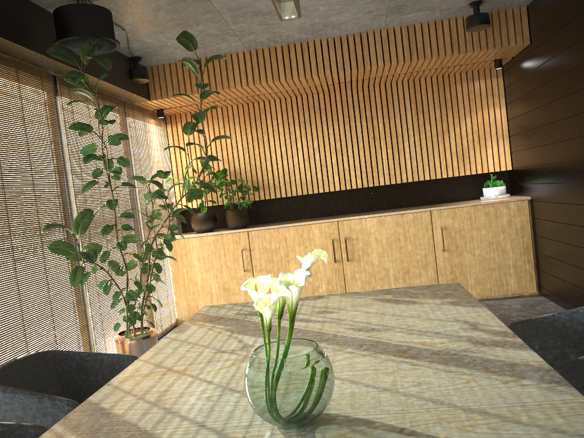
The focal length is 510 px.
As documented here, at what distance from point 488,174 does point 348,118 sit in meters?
2.17

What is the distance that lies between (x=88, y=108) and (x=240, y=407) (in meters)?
4.46

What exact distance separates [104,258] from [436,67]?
15.1ft

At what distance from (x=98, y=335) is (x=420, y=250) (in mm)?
4044

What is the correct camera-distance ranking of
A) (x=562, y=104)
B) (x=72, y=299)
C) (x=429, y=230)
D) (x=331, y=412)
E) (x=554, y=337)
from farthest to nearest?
(x=429, y=230)
(x=562, y=104)
(x=72, y=299)
(x=554, y=337)
(x=331, y=412)

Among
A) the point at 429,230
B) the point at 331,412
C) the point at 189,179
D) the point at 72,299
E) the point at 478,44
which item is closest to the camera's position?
the point at 331,412

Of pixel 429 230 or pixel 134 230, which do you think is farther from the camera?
pixel 429 230

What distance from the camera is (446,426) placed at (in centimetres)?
149

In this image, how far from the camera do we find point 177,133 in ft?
25.0

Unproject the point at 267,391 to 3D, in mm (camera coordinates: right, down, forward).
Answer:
(-74, 518, 1518)

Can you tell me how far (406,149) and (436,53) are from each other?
1550 millimetres

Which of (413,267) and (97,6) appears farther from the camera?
(413,267)

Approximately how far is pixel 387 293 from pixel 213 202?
14.9 ft

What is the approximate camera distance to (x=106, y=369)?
298 cm

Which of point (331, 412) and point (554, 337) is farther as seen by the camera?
point (554, 337)

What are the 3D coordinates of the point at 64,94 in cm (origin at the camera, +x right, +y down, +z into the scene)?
(-223, -121, 494)

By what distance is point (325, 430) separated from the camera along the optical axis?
1556 mm

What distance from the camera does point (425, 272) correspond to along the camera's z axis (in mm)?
6680

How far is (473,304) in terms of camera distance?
2.84m

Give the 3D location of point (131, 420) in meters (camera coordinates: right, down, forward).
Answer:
(-0.58, 0.72, 1.82)

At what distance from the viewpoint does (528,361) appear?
1.91m

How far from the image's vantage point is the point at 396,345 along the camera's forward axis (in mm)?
2291

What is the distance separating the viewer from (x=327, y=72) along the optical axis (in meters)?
6.15
